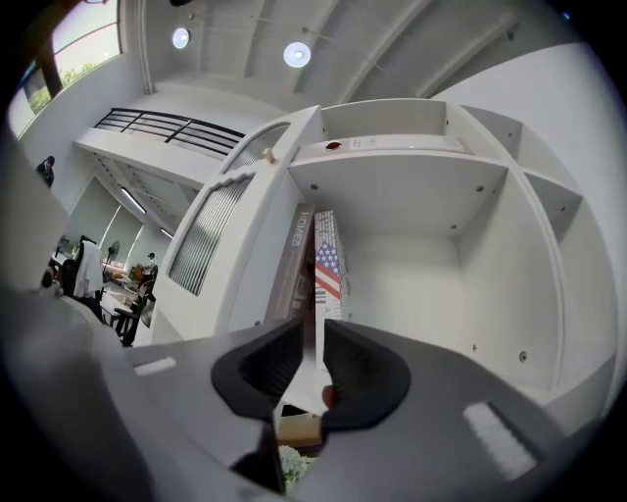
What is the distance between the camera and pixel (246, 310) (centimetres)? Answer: ~18.3 cm
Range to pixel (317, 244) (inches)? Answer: ~9.5 in
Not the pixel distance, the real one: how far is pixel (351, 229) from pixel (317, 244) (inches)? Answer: ~7.3 in
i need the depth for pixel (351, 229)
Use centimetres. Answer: ~39.6 cm
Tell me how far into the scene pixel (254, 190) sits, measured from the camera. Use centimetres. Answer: ~22.7 cm
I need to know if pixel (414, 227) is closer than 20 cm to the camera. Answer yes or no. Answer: No
